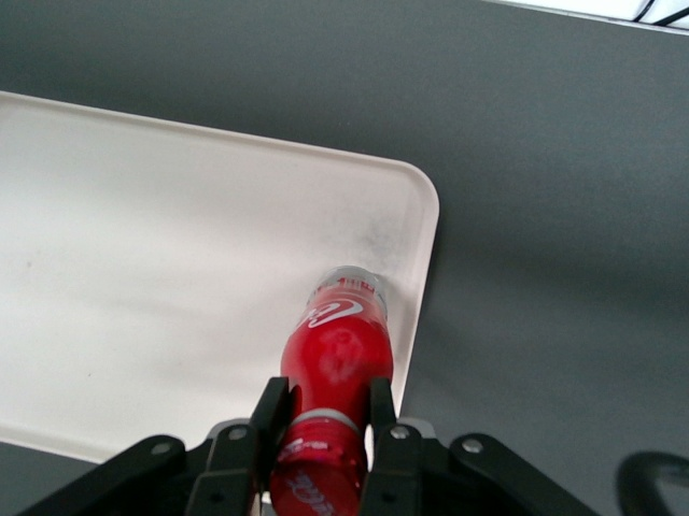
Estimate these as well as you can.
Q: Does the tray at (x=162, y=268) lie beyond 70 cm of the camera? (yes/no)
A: no
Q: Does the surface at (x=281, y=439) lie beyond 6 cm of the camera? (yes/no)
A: yes
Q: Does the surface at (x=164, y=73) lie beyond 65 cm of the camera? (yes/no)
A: no
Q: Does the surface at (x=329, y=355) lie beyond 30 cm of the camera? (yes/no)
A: no
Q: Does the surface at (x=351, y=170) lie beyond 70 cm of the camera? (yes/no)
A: no
